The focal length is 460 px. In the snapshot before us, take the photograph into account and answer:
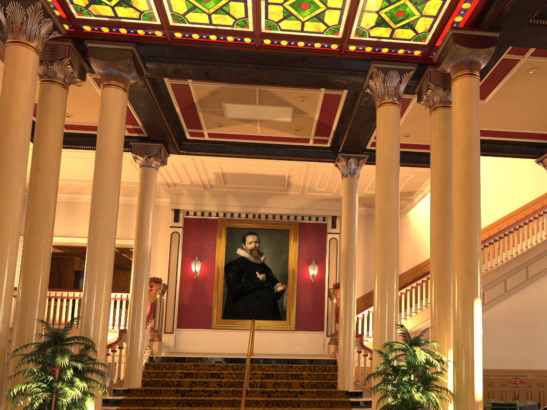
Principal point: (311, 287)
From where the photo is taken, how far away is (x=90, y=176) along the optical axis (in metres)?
12.8

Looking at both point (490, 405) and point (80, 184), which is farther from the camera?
point (80, 184)

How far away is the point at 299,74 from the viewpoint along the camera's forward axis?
23.0 feet

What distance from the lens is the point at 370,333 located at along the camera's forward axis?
10.9 meters

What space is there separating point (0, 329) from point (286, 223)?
10.1 metres

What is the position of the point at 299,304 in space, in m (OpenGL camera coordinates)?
(-0.32, -0.51, -14.45)

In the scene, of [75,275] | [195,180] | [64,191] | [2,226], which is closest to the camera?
[2,226]

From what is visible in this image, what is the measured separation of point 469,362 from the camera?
5.57m

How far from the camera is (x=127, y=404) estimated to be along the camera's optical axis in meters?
8.65

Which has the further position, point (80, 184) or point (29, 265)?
point (80, 184)

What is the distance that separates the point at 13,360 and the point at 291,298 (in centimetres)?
908

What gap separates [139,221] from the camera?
941 cm

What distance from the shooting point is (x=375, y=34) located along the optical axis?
652 centimetres

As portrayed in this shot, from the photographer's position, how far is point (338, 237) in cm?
1471

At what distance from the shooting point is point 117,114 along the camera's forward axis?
21.1 ft

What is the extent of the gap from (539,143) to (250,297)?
869cm

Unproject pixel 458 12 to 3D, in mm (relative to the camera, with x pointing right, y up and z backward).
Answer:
(1882, 3590, -6044)

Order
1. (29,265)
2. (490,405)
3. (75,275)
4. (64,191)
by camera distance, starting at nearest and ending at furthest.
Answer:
1. (29,265)
2. (490,405)
3. (64,191)
4. (75,275)

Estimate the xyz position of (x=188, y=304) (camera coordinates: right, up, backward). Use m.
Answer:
(-3.70, -0.50, -14.15)

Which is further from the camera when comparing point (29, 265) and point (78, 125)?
point (78, 125)

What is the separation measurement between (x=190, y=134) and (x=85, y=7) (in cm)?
379

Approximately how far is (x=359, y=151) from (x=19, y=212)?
6486 mm

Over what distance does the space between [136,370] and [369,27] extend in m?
7.17
